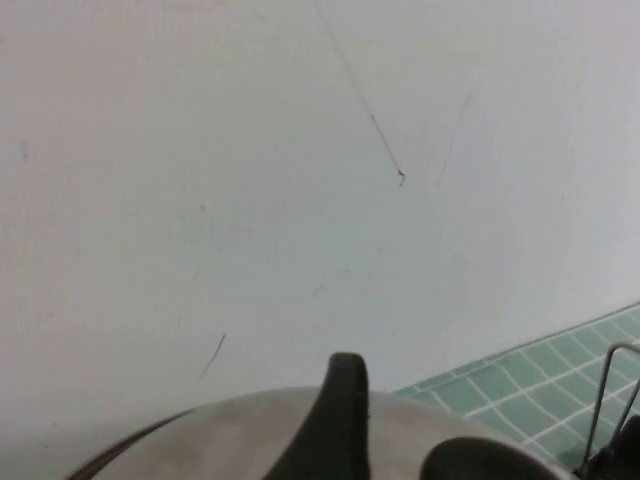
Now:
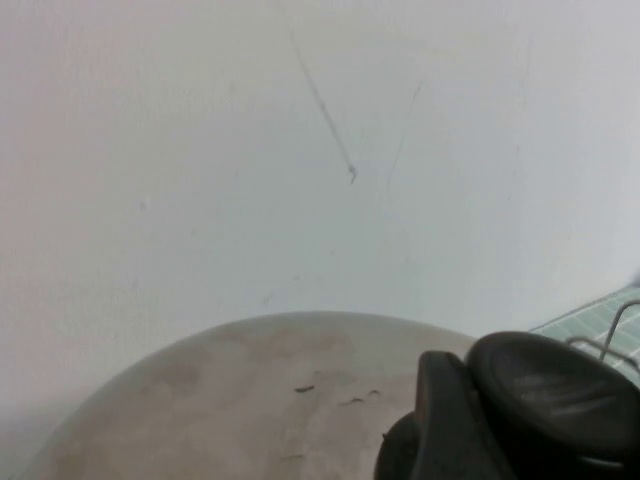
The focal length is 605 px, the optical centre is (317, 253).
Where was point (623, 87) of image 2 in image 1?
out of view
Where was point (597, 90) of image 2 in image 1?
out of view
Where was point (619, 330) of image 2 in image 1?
out of view
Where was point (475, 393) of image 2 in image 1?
on the gripper
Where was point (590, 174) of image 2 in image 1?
out of view
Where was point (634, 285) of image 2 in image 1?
out of view
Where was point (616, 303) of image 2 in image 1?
out of view
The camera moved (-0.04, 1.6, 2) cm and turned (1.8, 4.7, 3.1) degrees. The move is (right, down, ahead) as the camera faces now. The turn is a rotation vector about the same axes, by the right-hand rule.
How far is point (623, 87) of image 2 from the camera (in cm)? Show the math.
Same point in image 1: out of view, so can't triangulate
Estimated depth ≈ 54.3 cm
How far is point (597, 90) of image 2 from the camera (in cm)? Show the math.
Same point in image 1: out of view, so can't triangulate
Estimated depth ≈ 51.0 cm
